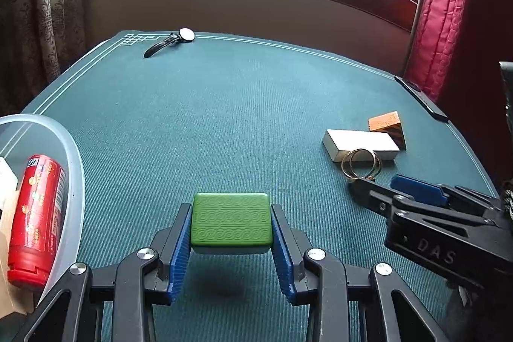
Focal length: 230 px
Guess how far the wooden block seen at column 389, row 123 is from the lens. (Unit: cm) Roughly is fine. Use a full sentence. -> The z-distance from the camera to the wooden block seen at column 389, row 123 is 23 centimetres.
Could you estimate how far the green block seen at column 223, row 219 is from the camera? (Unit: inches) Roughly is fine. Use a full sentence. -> The green block seen at column 223, row 219 is at a depth of 4 inches.
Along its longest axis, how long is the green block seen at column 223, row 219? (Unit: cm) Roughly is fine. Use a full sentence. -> The estimate for the length of the green block seen at column 223, row 219 is 4 centimetres.
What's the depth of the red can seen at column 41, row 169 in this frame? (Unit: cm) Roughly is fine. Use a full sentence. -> Along the camera's viewing axis, the red can seen at column 41, row 169 is 12 centimetres out.
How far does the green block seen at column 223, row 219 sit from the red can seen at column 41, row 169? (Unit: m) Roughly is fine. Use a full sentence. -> The straight-line distance between the red can seen at column 41, row 169 and the green block seen at column 223, row 219 is 0.12 metres.
